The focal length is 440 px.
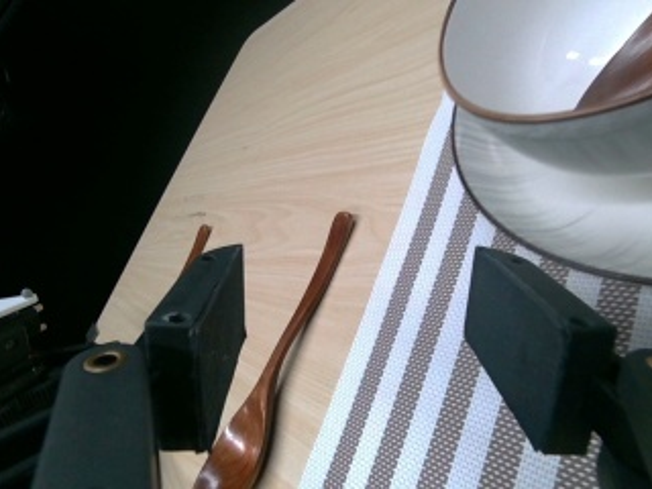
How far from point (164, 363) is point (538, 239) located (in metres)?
0.120

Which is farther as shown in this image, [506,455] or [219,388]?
[506,455]

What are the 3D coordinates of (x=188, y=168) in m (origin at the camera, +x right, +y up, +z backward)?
(-0.192, 0.106, -0.611)

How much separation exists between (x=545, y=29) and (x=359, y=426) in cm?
17.1

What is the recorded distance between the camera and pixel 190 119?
1.237m

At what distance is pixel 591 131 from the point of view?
101mm

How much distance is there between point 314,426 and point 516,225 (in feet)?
0.441

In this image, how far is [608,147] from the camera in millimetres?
106

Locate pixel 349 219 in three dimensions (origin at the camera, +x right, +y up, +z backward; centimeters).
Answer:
(1.4, 1.5, -26.5)

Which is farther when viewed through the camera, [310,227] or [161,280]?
[161,280]

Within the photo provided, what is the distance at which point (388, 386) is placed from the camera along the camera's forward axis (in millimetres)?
195

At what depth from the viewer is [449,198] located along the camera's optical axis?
22.0 centimetres

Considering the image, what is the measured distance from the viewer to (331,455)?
0.200 m

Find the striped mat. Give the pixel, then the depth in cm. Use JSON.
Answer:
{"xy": [422, 337], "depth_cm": 19.4}

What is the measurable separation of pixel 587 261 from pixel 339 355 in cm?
13.1

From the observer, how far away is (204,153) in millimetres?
579

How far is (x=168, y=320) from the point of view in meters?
0.071

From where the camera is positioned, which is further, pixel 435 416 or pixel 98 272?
pixel 98 272
